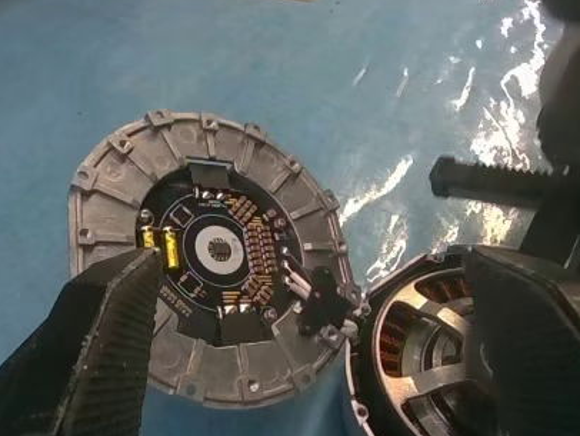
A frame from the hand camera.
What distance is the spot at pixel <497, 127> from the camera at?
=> Looks like 30.2 centimeters.
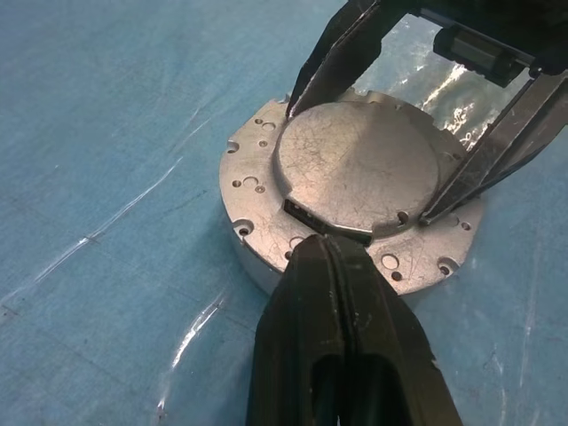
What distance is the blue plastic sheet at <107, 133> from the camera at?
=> Looks like 17.9 centimeters.
